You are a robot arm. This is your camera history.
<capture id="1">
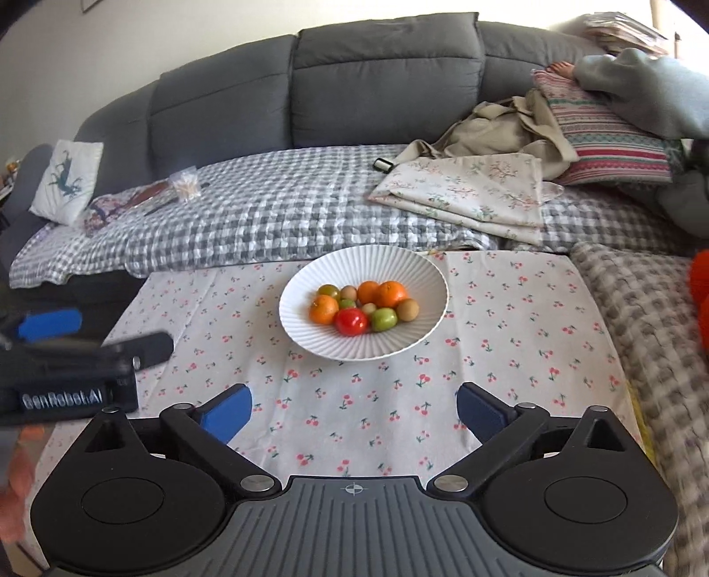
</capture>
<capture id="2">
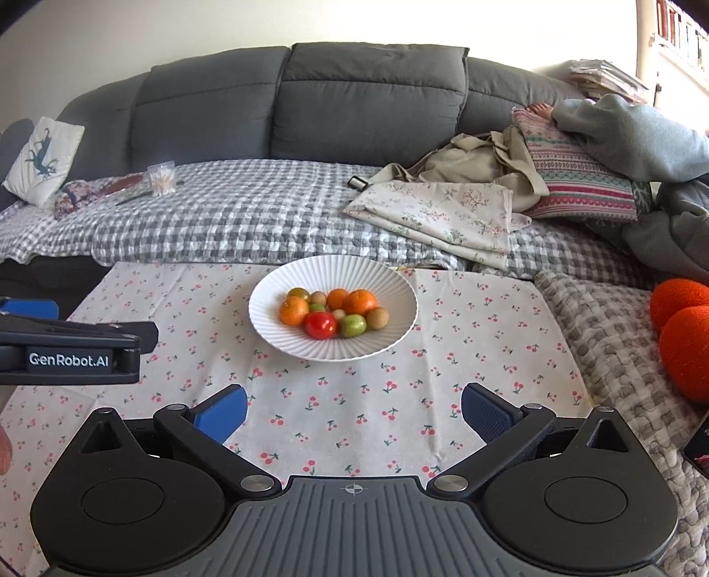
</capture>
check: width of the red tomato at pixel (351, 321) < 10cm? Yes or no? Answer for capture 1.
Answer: yes
